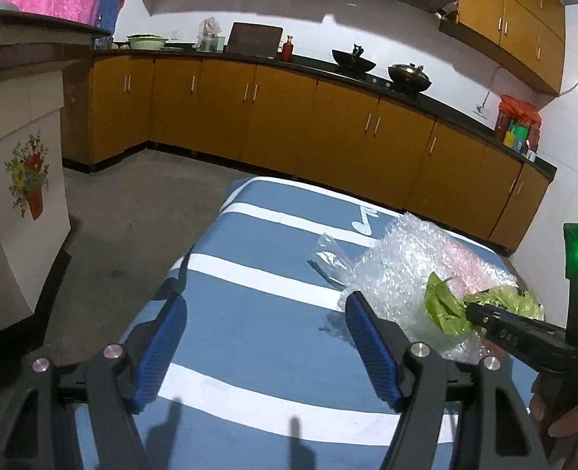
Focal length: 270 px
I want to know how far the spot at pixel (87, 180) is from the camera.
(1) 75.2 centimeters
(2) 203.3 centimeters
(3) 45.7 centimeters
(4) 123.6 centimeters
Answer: (4)
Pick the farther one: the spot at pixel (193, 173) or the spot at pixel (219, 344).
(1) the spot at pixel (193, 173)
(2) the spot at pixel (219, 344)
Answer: (1)
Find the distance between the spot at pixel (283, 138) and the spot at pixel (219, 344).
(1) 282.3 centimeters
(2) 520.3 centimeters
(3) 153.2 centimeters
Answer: (3)
